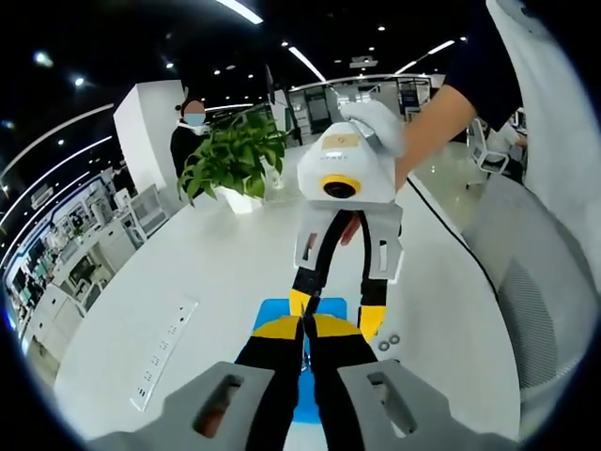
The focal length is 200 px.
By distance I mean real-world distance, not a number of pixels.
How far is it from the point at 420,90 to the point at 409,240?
6.331m

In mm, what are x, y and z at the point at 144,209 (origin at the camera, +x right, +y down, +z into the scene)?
(-1925, -211, 1805)

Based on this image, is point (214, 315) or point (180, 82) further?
point (180, 82)

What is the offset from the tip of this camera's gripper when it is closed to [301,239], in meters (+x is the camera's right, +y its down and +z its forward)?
(-0.006, -0.047, 0.072)

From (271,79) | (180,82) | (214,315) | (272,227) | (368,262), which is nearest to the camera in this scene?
(368,262)

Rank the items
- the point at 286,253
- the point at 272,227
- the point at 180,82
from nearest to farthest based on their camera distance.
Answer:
1. the point at 286,253
2. the point at 272,227
3. the point at 180,82

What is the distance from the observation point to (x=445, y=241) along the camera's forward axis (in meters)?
0.344

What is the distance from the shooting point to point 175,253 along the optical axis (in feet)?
1.864

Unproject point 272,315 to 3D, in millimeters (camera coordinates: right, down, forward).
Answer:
(-48, 133, 275)

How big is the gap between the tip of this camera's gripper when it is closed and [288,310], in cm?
17.5

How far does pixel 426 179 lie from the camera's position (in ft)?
8.241

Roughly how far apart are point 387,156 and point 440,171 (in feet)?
11.378

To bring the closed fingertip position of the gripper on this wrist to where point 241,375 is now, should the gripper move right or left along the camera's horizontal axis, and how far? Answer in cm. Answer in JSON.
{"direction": "left", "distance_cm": 2.4}

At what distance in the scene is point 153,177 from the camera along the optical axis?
2.326 meters

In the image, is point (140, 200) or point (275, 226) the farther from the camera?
point (140, 200)

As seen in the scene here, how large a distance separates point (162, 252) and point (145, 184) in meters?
2.884

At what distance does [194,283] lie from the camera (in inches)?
16.47

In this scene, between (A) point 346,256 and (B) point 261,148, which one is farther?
(B) point 261,148

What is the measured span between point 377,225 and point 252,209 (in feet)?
1.932

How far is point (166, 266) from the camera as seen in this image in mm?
512

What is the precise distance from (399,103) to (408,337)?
256.33 inches

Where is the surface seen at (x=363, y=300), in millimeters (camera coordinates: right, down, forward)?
(48, 59, 147)

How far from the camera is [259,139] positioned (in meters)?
0.566

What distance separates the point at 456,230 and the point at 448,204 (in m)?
2.054

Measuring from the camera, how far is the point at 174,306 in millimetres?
358

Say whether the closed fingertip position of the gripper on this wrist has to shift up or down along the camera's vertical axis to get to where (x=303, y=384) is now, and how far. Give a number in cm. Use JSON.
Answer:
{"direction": "down", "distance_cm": 14.4}

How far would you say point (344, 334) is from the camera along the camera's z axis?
3.27 inches
